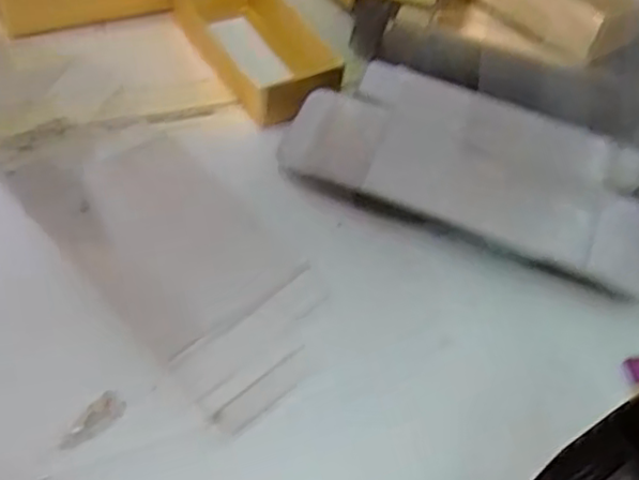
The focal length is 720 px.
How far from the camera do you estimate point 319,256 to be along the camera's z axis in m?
0.360

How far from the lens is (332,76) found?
1.361 ft

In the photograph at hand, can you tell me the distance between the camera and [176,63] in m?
0.447

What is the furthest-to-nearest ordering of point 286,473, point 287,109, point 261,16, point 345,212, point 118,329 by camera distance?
point 261,16
point 287,109
point 345,212
point 118,329
point 286,473

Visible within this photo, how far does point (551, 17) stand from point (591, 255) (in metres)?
0.141

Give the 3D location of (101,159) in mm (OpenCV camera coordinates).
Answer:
(-117, -43, 389)

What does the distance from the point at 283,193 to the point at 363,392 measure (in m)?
0.116

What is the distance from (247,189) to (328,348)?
4.00 inches

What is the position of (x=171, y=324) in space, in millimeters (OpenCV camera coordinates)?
(-68, 39, 334)

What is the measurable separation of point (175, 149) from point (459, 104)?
0.526 feet

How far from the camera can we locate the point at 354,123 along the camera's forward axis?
0.383 m

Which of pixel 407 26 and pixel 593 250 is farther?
pixel 407 26

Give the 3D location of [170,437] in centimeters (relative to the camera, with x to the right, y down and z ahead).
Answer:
(-6.2, 8.2, 30.2)

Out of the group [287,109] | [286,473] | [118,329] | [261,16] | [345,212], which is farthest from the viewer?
[261,16]

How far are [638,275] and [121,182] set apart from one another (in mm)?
271

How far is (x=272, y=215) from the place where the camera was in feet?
1.231

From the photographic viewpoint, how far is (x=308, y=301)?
0.345 meters

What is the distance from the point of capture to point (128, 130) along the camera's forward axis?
0.405m

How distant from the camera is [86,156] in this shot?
0.387 meters

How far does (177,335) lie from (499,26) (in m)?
0.255

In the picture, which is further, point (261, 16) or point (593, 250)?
point (261, 16)

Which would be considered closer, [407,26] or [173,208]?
[173,208]

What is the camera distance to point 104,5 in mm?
458
